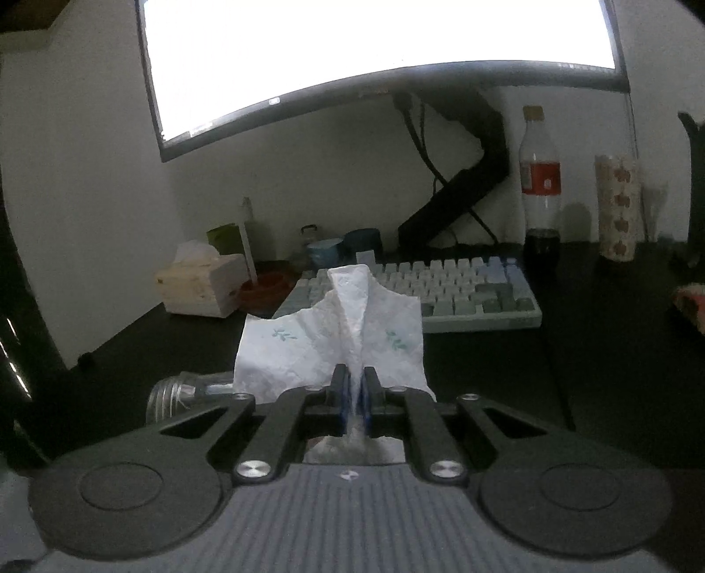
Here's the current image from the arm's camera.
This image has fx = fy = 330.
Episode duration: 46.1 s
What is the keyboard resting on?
A dark desk

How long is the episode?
The episode lasts 46.1 s.

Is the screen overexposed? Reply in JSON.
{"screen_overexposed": true}

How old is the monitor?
Can't tell from the photo

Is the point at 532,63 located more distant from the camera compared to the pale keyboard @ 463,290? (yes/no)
No

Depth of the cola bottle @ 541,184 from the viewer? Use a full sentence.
From the lens, the cola bottle @ 541,184 is about 371 millimetres away.

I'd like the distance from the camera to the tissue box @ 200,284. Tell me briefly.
The depth at the tissue box @ 200,284 is 441 millimetres.

